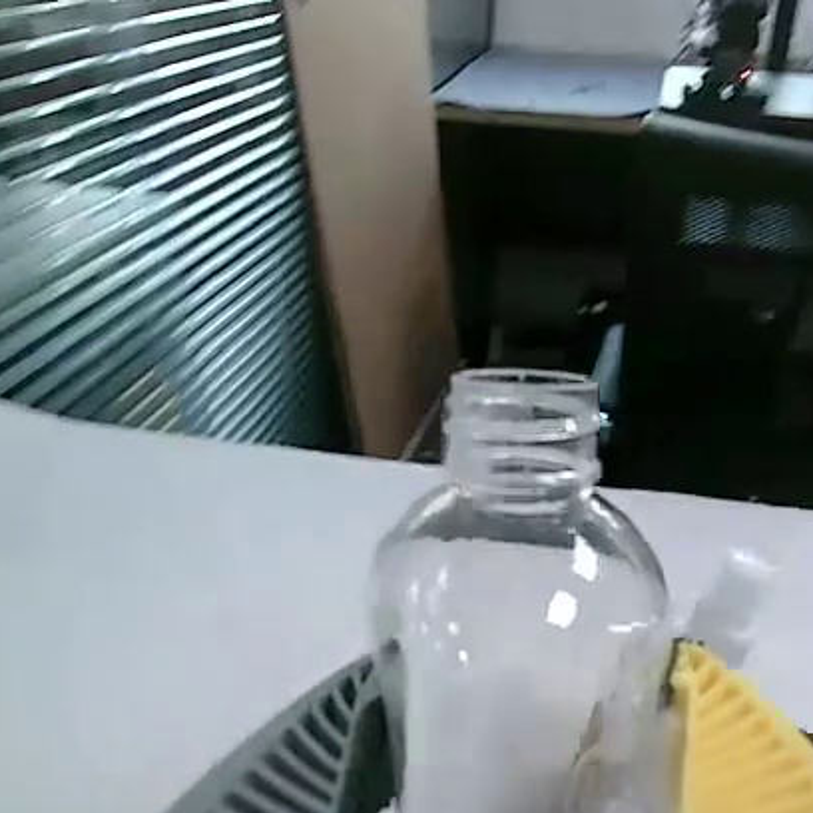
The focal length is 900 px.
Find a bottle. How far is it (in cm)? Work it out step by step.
Pixel: (515, 586)
Edges: (377, 667), (665, 656)
Size in the image = sqrt((665 - 377)**2 + (667 - 656)**2) = 288 px
Actual size ~ 3.7 cm
Depth = focal length * actual size / size in the image = 900 * 3.7 / 288 = 11.6 cm
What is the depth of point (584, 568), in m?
0.114
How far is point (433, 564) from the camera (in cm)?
11.3
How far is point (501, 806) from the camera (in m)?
0.113
